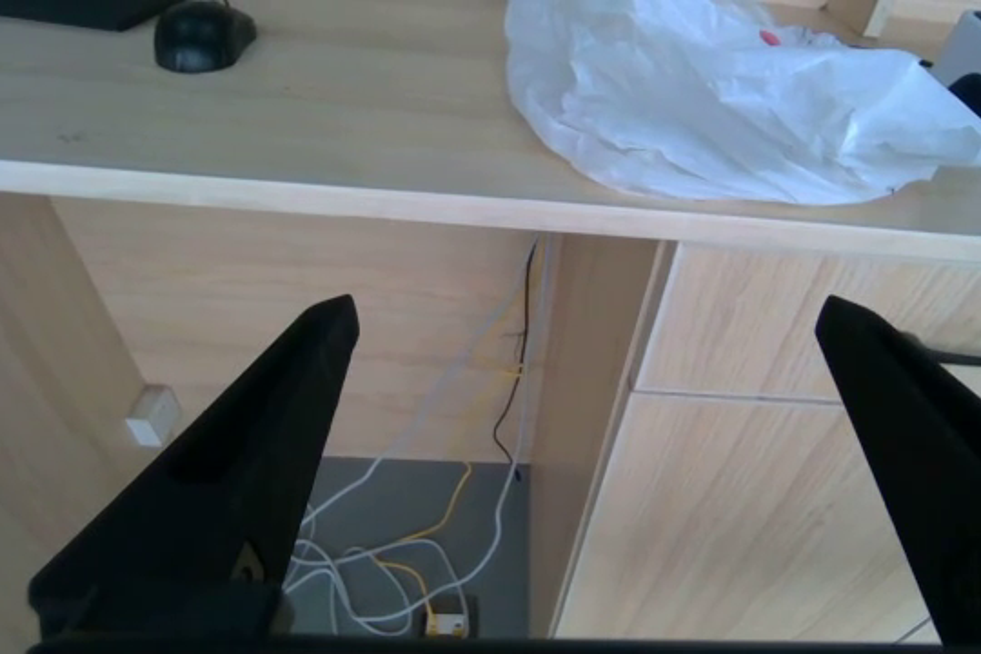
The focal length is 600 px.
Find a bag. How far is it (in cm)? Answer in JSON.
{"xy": [733, 91], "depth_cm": 25.9}
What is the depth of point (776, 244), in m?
0.321
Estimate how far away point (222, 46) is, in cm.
39.8
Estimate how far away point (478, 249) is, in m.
0.859
